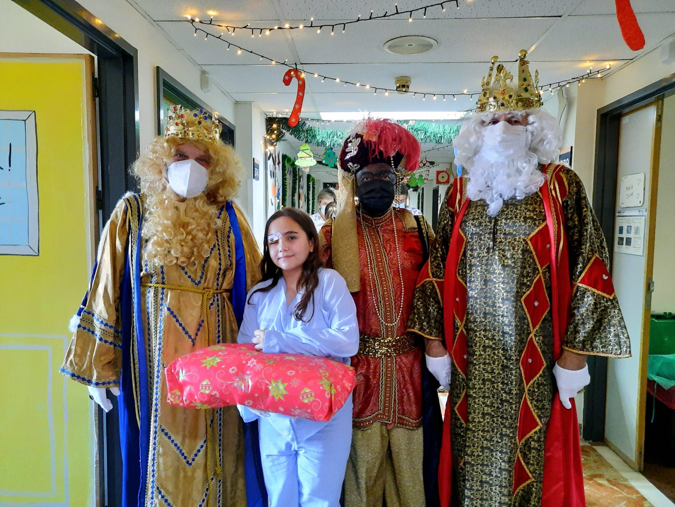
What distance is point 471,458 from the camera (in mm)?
1723

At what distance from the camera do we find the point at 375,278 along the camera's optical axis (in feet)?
5.99

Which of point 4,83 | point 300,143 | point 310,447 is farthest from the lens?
point 300,143

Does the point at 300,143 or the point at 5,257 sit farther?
the point at 300,143

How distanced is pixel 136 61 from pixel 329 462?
6.81 ft

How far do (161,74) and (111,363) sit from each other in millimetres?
1691

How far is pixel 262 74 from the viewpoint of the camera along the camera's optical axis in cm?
352

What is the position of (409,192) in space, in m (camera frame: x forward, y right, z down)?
(10.47, 1.63, -1.37)

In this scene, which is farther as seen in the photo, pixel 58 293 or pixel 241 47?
pixel 241 47

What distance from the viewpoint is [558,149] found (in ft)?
5.86

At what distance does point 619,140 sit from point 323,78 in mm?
2176

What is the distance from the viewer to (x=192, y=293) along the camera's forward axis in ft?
5.76

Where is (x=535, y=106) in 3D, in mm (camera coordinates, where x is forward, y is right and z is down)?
(1791, 763, -564)

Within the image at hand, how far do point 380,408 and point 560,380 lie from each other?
66 centimetres

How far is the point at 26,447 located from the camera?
7.69ft

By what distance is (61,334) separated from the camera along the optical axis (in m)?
2.30

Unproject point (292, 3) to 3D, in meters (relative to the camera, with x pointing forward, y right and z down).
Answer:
(2.32, -0.23, -1.25)

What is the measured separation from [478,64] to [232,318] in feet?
8.25

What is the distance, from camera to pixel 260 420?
1676 millimetres

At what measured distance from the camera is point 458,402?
1.76 m

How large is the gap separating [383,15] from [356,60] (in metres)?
0.73

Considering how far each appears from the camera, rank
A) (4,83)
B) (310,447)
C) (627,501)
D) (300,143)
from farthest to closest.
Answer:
(300,143) → (627,501) → (4,83) → (310,447)

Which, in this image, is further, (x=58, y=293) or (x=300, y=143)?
(x=300, y=143)
